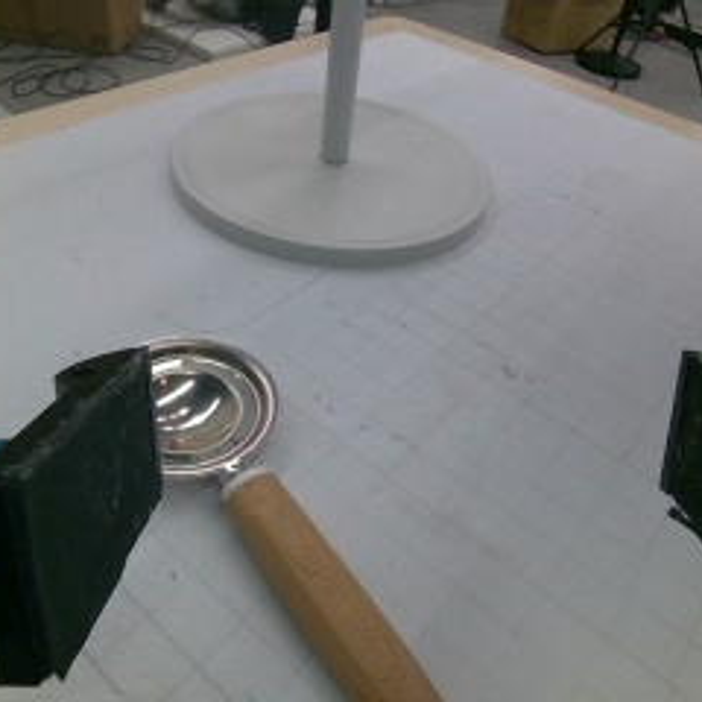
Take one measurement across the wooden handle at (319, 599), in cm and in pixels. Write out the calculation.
Physical span ≈ 2.2 cm
Opposite edges: (296, 616), (354, 576)
Span in the image = sqrt((354 - 296)^2 + (616 - 576)^2) = 70 px
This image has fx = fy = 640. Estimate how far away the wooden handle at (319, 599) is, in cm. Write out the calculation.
Distance = focal length * physical span / span in the image = 640 * 2.2 / 70 = 20.1 cm
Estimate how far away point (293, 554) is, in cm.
20.5
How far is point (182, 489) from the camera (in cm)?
23.9
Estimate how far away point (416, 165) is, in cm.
42.5
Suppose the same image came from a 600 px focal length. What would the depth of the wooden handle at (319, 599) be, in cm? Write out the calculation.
Distance = focal length * physical span / span in the image = 600 * 2.2 / 70 = 18.9 cm
